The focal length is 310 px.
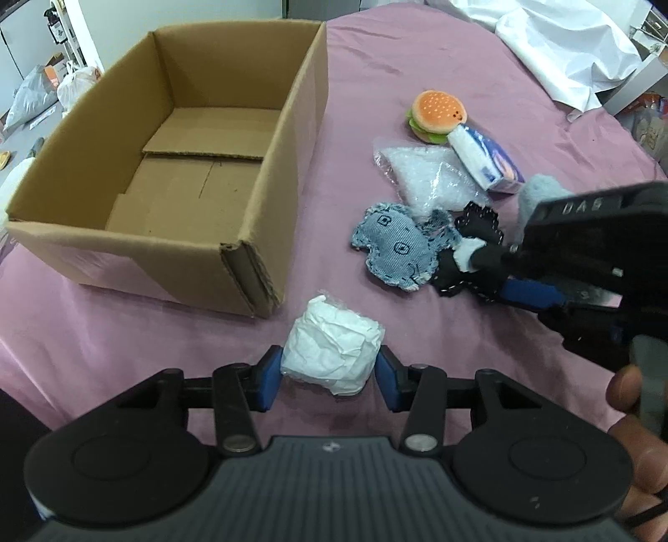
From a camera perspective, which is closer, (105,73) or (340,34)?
(105,73)

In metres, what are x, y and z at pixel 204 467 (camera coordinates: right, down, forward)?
(-0.025, 0.037, 0.049)

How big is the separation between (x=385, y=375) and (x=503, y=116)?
1.060ft

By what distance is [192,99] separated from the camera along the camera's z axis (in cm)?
24.4

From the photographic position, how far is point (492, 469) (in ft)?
0.155

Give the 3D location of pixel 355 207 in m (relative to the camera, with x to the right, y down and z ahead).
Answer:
(0.018, -0.051, 0.219)

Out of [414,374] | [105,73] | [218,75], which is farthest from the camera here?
[218,75]

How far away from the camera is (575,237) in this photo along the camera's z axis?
0.101 metres

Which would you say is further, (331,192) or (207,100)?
(207,100)

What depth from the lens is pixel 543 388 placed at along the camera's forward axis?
0.164m

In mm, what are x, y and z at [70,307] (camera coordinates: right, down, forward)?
(-199, 22, 176)

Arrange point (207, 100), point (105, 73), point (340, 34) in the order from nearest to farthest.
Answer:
1. point (105, 73)
2. point (207, 100)
3. point (340, 34)

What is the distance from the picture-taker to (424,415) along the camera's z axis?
7.0 cm

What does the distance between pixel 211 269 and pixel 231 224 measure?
0.103 meters

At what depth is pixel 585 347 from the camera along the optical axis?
12.2cm

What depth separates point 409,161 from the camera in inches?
8.75

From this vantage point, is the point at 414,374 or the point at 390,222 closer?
the point at 414,374

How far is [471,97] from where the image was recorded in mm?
286

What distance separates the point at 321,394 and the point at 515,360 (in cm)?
12.7

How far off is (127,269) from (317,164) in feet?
0.537

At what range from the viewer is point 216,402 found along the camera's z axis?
2.97 inches

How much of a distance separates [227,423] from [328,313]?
7.8cm

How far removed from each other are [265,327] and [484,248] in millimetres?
147
